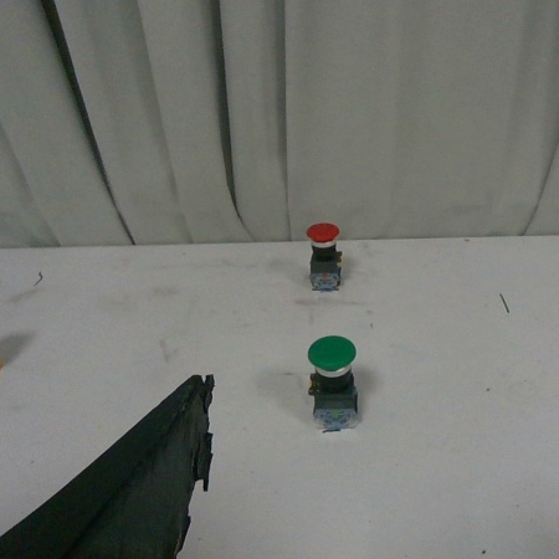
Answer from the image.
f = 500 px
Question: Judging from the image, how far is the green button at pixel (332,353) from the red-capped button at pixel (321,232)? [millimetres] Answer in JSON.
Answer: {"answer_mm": 213}

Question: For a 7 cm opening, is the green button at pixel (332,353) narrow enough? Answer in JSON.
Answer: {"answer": true}

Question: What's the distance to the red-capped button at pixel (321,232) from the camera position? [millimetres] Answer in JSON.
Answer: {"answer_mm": 567}

